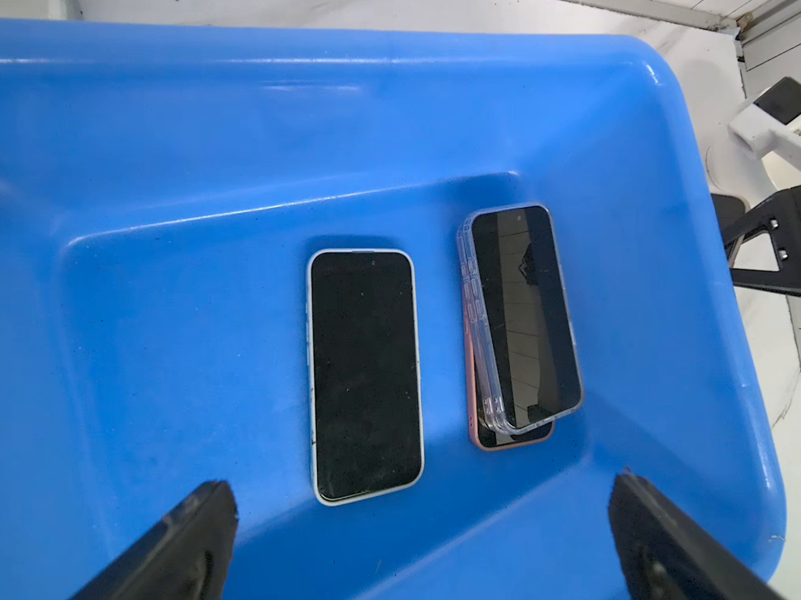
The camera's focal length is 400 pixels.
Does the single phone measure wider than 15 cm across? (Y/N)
N.
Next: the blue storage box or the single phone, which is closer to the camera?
Of the blue storage box and the single phone, the one in front from the camera's view is the blue storage box.
